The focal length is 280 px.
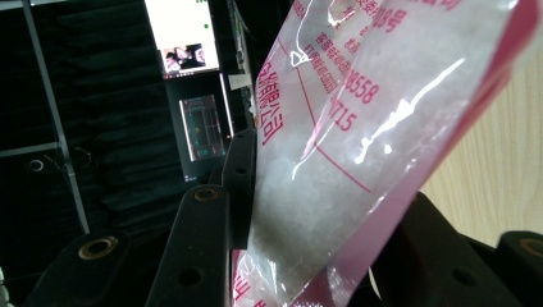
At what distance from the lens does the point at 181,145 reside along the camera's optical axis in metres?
1.958

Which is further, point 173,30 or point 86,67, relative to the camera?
point 86,67

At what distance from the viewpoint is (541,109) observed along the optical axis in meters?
0.195

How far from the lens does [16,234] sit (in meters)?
2.396

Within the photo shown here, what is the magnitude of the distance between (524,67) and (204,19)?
1862mm

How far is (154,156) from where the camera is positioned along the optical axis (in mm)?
2435

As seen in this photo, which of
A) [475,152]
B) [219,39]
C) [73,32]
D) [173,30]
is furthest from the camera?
[73,32]

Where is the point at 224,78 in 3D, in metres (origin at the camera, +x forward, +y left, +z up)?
(1.864, 0.313, 0.504)

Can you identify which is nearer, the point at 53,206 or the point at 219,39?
the point at 219,39

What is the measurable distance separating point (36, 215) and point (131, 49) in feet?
5.461

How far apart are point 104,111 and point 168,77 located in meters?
0.957

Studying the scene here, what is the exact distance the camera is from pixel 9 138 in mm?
2349

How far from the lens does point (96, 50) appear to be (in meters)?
2.352

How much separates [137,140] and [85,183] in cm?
60.4

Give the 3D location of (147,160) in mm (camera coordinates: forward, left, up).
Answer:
(2435, 1084, -59)

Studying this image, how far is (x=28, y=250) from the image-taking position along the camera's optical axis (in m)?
2.422

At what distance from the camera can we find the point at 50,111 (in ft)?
7.735

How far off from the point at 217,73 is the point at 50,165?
1735 mm

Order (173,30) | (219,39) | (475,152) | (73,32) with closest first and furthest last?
(475,152)
(173,30)
(219,39)
(73,32)

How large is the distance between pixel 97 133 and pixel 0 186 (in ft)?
2.993

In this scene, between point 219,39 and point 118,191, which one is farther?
point 118,191

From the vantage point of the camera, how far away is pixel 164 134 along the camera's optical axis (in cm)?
242.0

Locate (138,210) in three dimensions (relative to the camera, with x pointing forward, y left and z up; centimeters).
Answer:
(247.5, 118.4, -50.7)
